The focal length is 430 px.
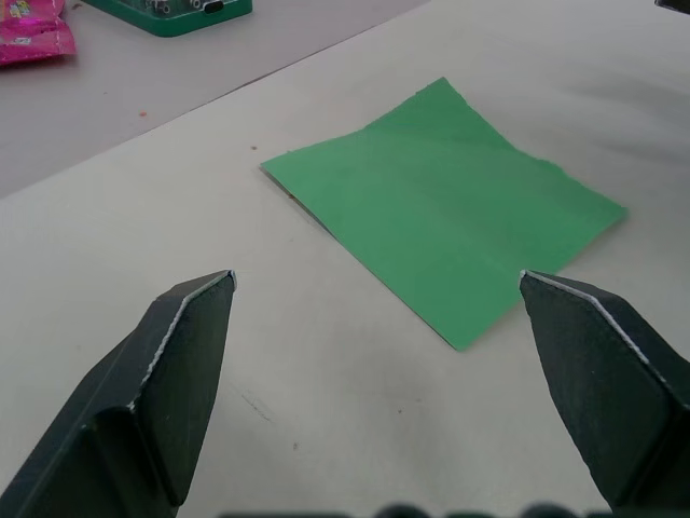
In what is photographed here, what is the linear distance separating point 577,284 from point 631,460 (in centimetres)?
3.2

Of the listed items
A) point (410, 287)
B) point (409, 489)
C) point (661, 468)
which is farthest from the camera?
point (410, 287)

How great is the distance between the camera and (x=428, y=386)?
16.6 cm

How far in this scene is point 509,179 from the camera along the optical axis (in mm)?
257

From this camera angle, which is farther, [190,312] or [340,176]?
[340,176]

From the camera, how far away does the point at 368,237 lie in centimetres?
21.9

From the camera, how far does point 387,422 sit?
0.157m

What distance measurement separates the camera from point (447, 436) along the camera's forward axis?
0.153 meters

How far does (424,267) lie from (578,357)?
0.432 feet

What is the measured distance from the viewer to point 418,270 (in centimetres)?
20.7

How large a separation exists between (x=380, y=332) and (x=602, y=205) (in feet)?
0.529

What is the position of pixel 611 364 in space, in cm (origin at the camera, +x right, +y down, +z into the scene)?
(4.3, 1.7, 6.8)

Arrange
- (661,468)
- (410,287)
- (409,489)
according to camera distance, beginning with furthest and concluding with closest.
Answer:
(410,287) → (409,489) → (661,468)

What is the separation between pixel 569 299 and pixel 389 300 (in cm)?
11.8

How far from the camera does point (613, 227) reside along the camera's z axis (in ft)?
0.767

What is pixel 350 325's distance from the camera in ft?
0.607

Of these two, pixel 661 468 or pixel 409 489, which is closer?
pixel 661 468

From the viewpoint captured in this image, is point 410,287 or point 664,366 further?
point 410,287

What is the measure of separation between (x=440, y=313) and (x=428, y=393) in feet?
0.127

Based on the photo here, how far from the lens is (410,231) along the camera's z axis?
0.736 feet

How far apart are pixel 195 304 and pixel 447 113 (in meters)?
0.263

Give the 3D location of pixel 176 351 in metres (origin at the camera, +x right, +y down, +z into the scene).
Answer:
(-0.027, 0.015, 0.067)

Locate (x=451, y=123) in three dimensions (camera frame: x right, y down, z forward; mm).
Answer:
(72, -92, 290)
